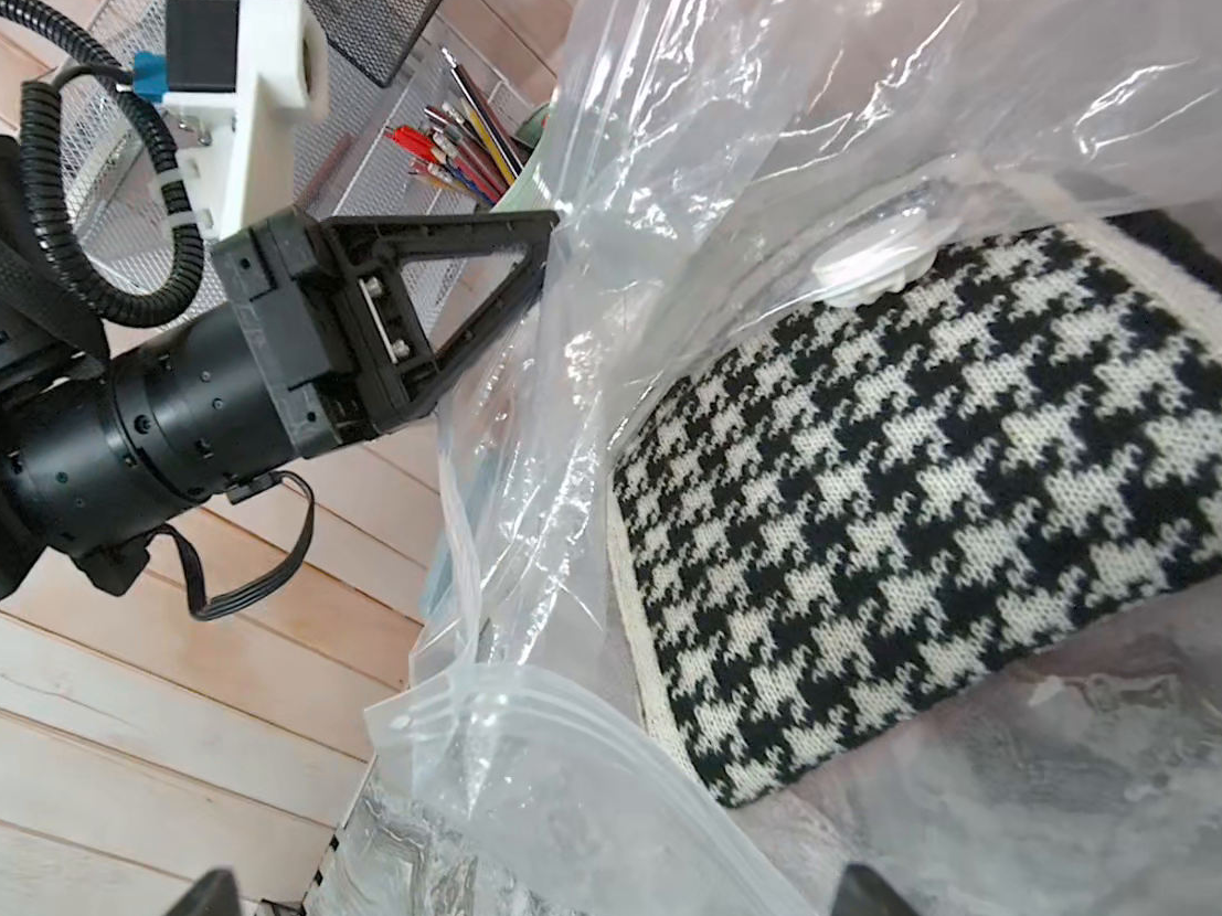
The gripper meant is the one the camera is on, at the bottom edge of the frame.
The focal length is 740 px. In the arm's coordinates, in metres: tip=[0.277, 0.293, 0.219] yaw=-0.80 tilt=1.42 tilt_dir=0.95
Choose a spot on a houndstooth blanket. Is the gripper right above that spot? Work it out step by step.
Houndstooth blanket: at (958, 478)
Where the gripper would land: below the image
Error right in the image: about 0.047 m
Error up in the image: about 0.133 m
Image right, in the arm's axes = (cos(yaw), sin(yaw)) = (cos(-0.80), sin(-0.80)) = (0.697, -0.717)
Image up, in the arm's axes = (-sin(yaw), cos(yaw)) = (0.717, 0.697)
Move = error right * image right + error up * image up = 0.047 * (0.697, -0.717) + 0.133 * (0.717, 0.697) = (0.128, 0.059) m
Target = tip + move = (0.277, 0.293) + (0.128, 0.059) = (0.405, 0.352) m
Distance to move = sqrt(0.128^2 + 0.059^2) = 0.141 m
Lined up (within 0.02 m)? 0.141 >= 0.02, so no
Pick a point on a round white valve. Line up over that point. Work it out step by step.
Round white valve: at (872, 262)
Where the gripper would land: below the image
Error right in the image: about 0.063 m
Error up in the image: about 0.212 m
Image right, in the arm's axes = (cos(yaw), sin(yaw)) = (cos(-0.80), sin(-0.80)) = (0.697, -0.717)
Image up, in the arm's axes = (-sin(yaw), cos(yaw)) = (0.717, 0.697)
Move = error right * image right + error up * image up = 0.063 * (0.697, -0.717) + 0.212 * (0.717, 0.697) = (0.196, 0.103) m
Target = tip + move = (0.277, 0.293) + (0.196, 0.103) = (0.473, 0.396) m
Distance to move = sqrt(0.196^2 + 0.103^2) = 0.221 m
Lined up before moving (within 0.02 m)? 0.221 >= 0.02, so no
